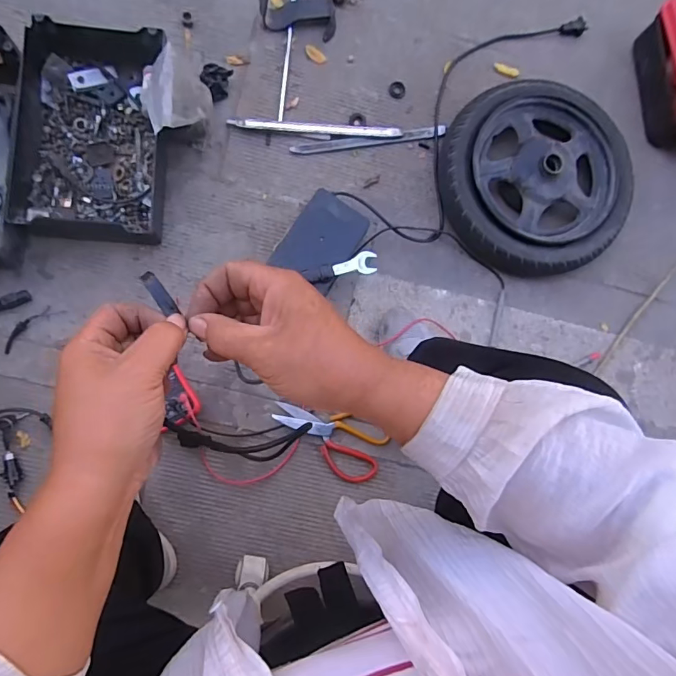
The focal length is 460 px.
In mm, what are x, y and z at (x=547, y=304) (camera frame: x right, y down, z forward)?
(388, -58, 908)

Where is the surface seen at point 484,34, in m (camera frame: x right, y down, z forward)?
(0.279, -0.585, 0.972)

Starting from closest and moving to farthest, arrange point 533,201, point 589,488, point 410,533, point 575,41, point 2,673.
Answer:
point 2,673 < point 589,488 < point 410,533 < point 533,201 < point 575,41

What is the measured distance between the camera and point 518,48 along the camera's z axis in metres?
0.98

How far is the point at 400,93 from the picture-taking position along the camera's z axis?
2.977ft

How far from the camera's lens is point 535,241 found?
851 mm

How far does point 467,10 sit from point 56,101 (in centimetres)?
78.4

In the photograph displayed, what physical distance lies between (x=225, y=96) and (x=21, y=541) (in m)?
0.82

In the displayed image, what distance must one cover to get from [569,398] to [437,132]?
0.76 metres

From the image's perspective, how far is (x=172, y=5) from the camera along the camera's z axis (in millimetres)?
858

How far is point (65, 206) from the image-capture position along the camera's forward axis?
73.2cm

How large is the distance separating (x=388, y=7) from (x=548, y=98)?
1.142ft

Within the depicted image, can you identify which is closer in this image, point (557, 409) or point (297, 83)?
point (557, 409)

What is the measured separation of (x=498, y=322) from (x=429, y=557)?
2.042ft

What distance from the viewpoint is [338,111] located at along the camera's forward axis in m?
0.88

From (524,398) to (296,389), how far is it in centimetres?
13.4

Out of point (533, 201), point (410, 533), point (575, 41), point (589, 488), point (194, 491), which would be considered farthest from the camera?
point (575, 41)

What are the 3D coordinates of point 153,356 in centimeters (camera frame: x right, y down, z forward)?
(-10.4, 1.1, 25.1)

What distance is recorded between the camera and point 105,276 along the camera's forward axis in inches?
30.24

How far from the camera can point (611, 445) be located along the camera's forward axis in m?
0.27

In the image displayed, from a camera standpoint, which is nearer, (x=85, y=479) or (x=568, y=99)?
(x=85, y=479)

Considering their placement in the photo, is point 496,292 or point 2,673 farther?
point 496,292

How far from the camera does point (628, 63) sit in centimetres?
99.9
